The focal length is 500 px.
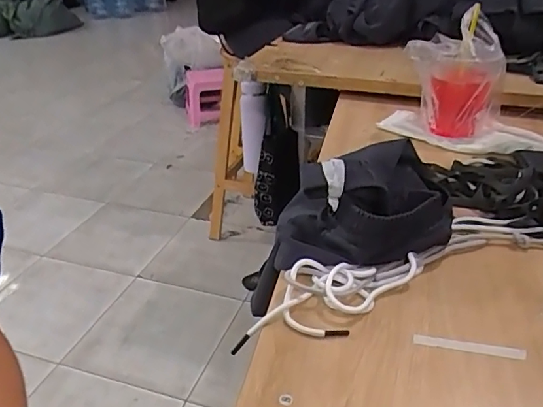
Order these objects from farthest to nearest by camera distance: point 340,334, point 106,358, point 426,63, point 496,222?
point 106,358, point 426,63, point 496,222, point 340,334

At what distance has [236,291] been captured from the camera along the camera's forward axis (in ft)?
5.45

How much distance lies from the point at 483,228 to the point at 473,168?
140mm

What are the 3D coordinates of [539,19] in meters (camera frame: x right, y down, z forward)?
(0.521, -0.359, 0.966)

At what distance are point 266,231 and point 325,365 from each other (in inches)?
58.89

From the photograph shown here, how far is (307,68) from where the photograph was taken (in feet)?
3.49

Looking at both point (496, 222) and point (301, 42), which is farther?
point (301, 42)

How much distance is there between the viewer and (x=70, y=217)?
83.29 inches

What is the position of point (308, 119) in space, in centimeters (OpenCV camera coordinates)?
(9.8, -22.3, 132.8)

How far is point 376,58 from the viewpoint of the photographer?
1.14m

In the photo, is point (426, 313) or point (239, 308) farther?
point (239, 308)

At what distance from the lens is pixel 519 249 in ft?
1.91

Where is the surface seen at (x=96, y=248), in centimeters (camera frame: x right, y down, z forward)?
(-67.7, 17.5, 193.9)

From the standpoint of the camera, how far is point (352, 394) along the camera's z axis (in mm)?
417

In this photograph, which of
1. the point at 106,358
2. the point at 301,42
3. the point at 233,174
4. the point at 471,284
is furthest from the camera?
the point at 233,174

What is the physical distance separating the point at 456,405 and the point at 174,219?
1738 millimetres

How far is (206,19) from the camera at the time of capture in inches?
59.95

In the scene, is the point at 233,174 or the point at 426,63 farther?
the point at 233,174

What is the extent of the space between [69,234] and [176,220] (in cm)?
43.8

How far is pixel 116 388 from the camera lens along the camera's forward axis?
4.436 feet

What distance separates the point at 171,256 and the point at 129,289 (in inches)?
7.94

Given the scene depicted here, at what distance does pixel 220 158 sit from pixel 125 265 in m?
0.52

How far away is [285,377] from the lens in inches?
17.00
